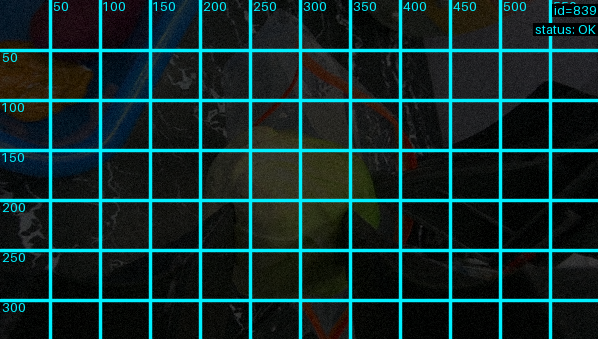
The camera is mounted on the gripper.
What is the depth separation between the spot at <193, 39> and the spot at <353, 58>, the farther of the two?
16.6 cm

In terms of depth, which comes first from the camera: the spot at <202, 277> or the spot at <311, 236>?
the spot at <202, 277>

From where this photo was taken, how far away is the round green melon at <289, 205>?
12.4 cm

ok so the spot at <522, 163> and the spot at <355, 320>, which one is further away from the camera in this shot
the spot at <522, 163>

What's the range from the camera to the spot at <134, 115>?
19.9 cm

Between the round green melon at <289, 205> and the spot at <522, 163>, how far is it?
12.2 cm

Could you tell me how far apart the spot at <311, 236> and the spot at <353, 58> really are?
44.9 cm

